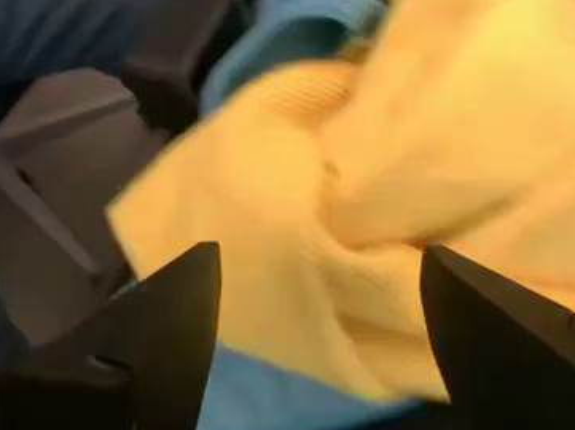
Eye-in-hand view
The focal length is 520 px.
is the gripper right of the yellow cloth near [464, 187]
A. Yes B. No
B
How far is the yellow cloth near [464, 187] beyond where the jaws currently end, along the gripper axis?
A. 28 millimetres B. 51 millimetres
A
